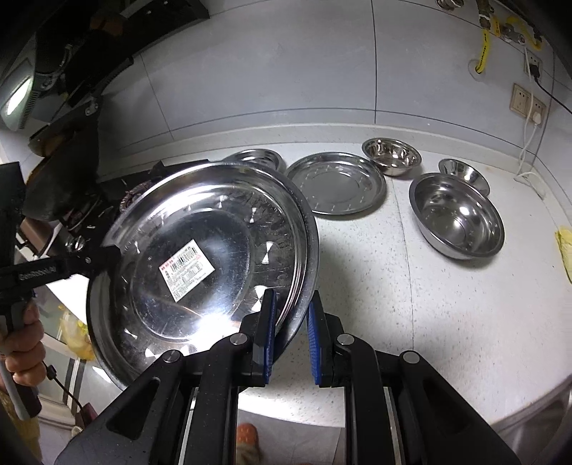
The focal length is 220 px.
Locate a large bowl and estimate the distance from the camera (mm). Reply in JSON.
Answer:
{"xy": [458, 215], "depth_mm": 296}

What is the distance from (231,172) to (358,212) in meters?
0.23

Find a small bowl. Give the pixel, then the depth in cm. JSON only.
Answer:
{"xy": [391, 156], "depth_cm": 41.3}

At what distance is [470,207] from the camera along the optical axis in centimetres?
27.9

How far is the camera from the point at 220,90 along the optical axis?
44.2 centimetres

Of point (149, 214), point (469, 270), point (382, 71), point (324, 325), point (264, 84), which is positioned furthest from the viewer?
point (264, 84)

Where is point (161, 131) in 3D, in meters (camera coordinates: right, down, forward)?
(-0.401, -0.349, 0.553)

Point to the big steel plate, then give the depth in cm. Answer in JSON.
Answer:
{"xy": [200, 258], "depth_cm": 16.0}

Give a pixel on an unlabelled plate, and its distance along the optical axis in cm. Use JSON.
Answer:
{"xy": [338, 182], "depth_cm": 40.0}

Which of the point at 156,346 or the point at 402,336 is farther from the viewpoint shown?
the point at 402,336

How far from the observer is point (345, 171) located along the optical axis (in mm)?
418

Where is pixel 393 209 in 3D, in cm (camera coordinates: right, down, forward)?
(18.0, -5.4, 34.1)

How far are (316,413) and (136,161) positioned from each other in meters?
0.90

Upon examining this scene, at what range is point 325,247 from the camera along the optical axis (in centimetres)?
31.3

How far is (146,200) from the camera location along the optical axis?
7.65 inches

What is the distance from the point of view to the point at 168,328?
13.4 centimetres

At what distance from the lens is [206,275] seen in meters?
0.15

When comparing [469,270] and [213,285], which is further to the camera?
[469,270]

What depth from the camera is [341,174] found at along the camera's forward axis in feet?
1.36

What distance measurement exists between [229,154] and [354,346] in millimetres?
570

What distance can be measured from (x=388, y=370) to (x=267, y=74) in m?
0.55
